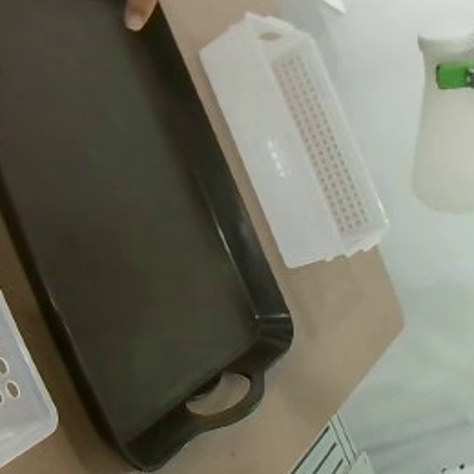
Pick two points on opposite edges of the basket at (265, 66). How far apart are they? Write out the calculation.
True span ≈ 27.9 cm
Edges: (244, 16), (341, 254)
Span in pixels = √((341 − 244)² + (254 − 16)²) = 257 px
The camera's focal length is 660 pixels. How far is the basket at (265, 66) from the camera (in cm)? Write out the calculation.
Depth = focal length × true span / span in pixels = 660 × 27.9 / 257 = 71.6 cm
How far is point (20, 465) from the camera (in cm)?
33.6
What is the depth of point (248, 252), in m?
0.622
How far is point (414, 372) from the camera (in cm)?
187.0
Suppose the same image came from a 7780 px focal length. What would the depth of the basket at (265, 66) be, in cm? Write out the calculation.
Depth = focal length × true span / span in pixels = 7780 × 27.9 / 257 = 844.6 cm
